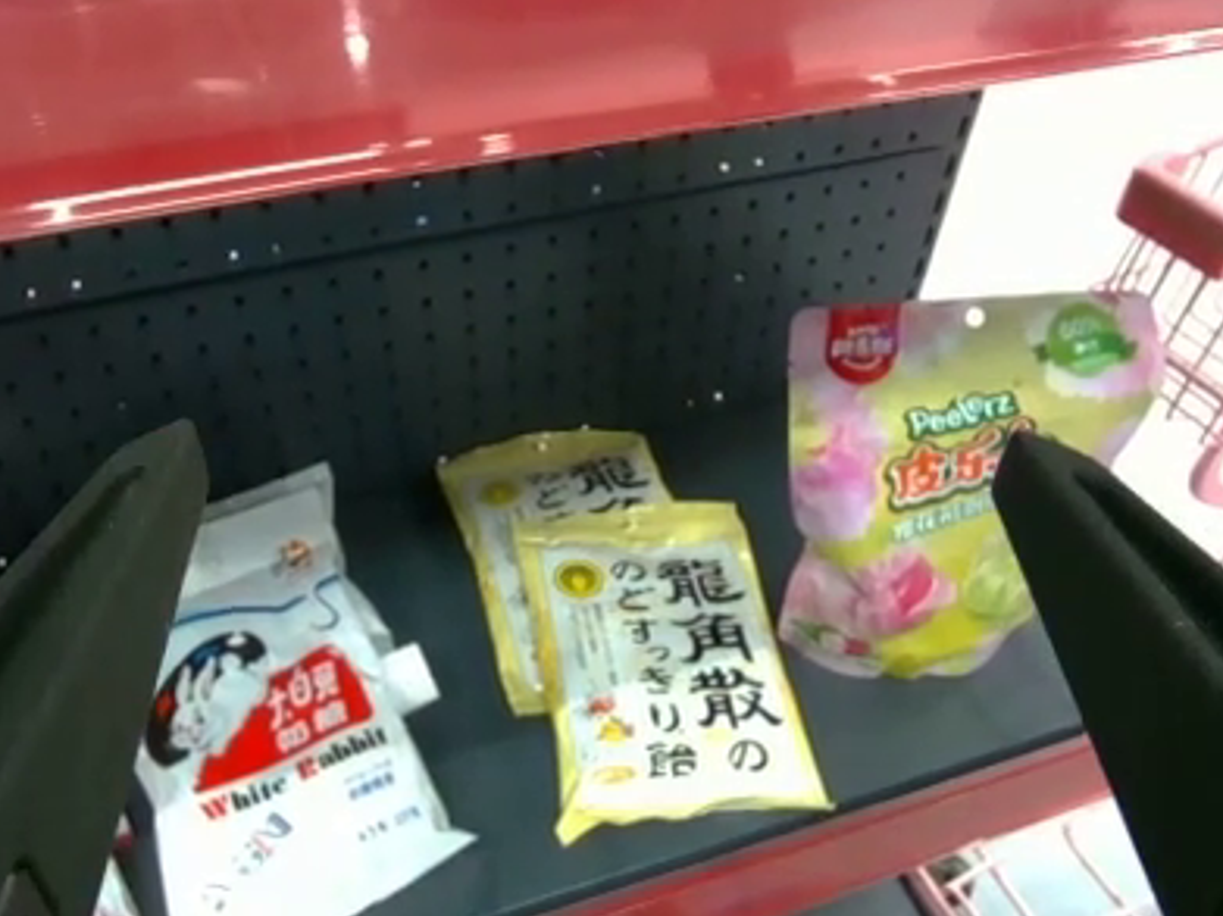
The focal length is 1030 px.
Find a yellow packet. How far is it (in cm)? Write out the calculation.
Pixel: (661, 661)
Endpoints: (549, 683), (778, 651)
Size in pixels = √((778 − 549)² + (683 − 651)²) = 231 px
Actual size ≈ 12.1 cm
Distance from the camera = focal length × actual size ÷ size in pixels = 1030 × 12.1 ÷ 231 = 54.0 cm
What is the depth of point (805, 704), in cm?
53.8
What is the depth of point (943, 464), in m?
0.48
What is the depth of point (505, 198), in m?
0.55
